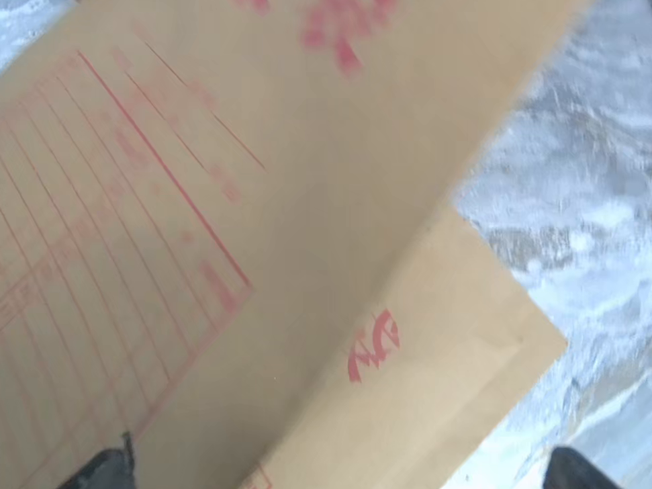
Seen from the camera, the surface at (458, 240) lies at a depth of 27.4 centimetres.
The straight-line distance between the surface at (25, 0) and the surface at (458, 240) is 30.6 centimetres.
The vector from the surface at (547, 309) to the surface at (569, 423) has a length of 6.0 centimetres.
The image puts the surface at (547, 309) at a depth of 27.2 centimetres.
